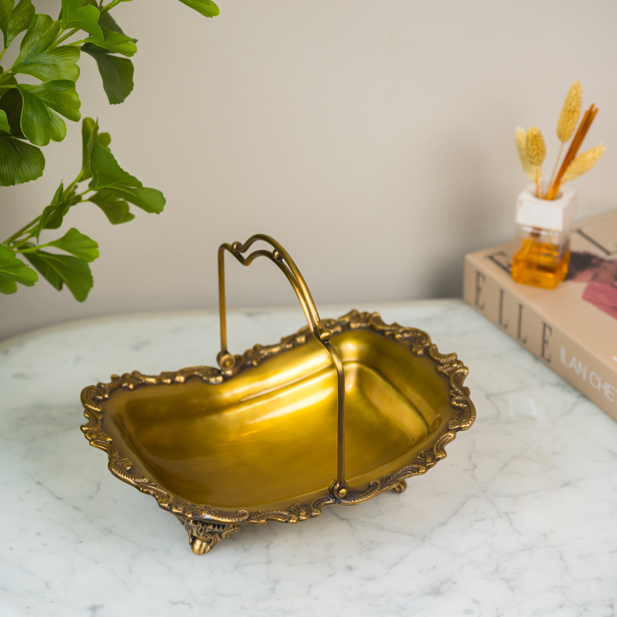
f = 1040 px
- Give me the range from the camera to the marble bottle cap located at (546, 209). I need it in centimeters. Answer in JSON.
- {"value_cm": 89.1}
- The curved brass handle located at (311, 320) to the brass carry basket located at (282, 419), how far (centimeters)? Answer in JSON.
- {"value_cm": 16.8}
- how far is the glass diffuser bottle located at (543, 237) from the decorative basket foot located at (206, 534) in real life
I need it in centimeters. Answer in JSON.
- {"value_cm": 41.5}
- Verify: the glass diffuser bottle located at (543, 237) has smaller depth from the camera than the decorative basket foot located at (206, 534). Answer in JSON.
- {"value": false}
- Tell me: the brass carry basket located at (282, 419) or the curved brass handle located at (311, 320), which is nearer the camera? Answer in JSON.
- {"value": "curved brass handle"}
